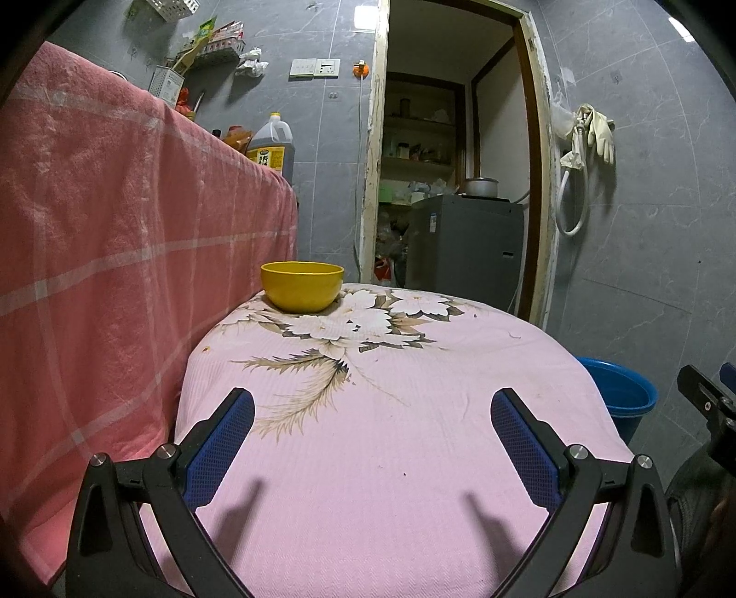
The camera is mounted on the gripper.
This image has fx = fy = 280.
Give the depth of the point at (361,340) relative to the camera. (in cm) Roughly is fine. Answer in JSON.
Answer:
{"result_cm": 32}
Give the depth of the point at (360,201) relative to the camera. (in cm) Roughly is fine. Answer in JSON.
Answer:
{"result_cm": 85}
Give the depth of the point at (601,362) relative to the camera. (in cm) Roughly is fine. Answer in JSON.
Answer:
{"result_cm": 48}
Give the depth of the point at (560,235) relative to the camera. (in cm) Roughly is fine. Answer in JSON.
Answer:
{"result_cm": 91}
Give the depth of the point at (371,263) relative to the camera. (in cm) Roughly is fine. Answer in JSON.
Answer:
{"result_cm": 91}
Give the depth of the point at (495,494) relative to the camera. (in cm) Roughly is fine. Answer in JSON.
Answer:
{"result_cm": 12}
